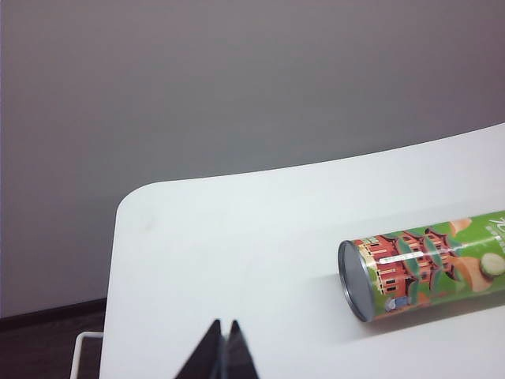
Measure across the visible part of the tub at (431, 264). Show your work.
True span: about 6.0 cm
Edges: (419, 227), (434, 305)
Span in the image = sqrt((434 - 419)^2 + (305 - 227)^2) = 79 px
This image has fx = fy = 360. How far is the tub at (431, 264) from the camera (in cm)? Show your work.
Depth = focal length * true span / span in the image = 360 * 6.0 / 79 = 27.3 cm
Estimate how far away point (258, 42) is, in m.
0.69
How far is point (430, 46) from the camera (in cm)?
77.5
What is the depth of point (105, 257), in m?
0.96
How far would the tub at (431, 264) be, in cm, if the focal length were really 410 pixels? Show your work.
Depth = focal length * true span / span in the image = 410 * 6.0 / 79 = 31.1 cm
